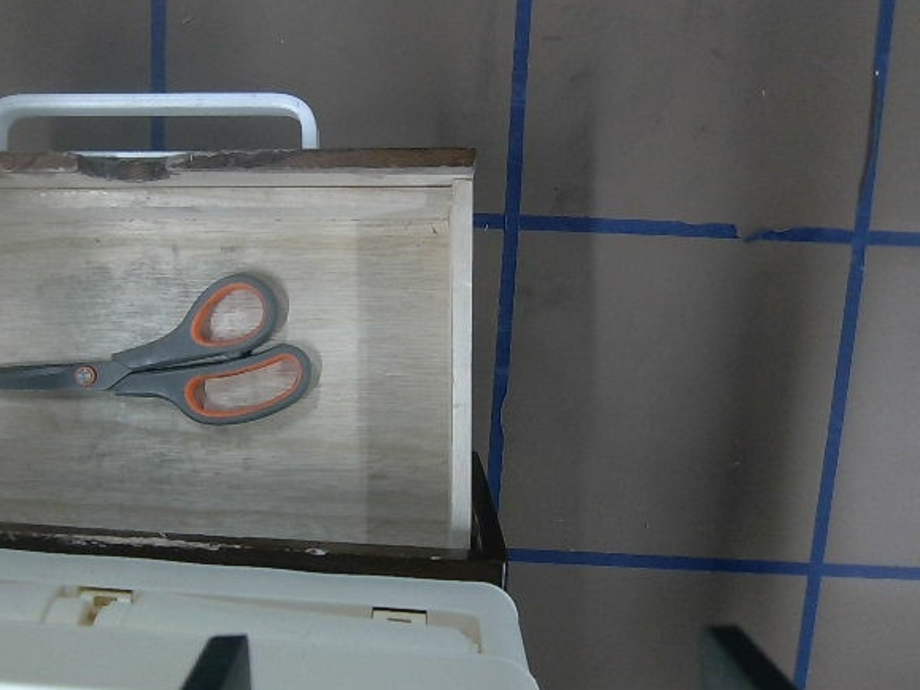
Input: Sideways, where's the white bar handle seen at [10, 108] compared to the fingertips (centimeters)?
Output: Approximately 25.9 cm to the left.
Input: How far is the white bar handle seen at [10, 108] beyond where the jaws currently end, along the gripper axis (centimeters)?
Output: Close to 30.4 cm.
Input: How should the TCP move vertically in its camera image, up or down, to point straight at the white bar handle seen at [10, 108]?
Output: It has to go up to point at the white bar handle seen at [10, 108].
